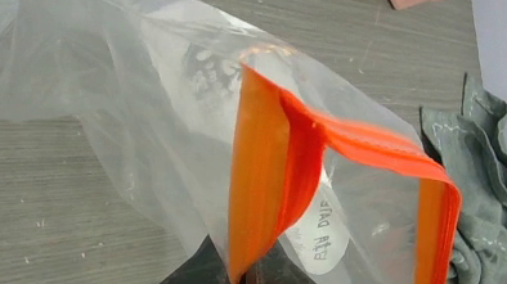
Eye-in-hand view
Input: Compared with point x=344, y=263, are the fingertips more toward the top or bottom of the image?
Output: top
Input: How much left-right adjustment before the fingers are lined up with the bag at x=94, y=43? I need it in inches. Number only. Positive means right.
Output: -3.8
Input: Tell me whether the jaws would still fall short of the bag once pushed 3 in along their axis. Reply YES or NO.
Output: YES
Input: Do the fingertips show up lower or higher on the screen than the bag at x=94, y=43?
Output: lower
